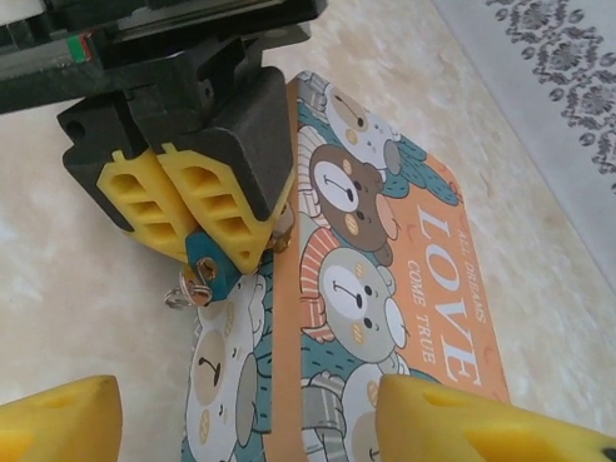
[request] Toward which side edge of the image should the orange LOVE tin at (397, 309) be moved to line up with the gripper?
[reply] left
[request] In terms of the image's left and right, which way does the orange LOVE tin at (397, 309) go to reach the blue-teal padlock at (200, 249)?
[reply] left
